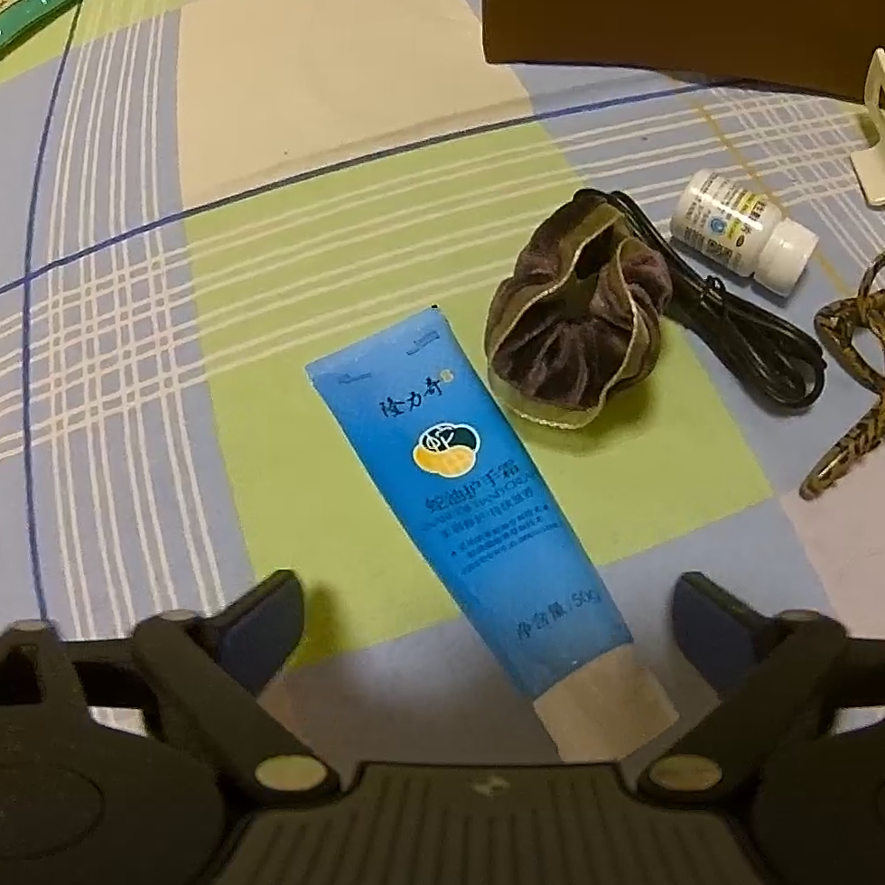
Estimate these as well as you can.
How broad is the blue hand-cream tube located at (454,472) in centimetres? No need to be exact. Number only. 3
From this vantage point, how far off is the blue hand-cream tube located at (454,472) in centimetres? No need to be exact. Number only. 17
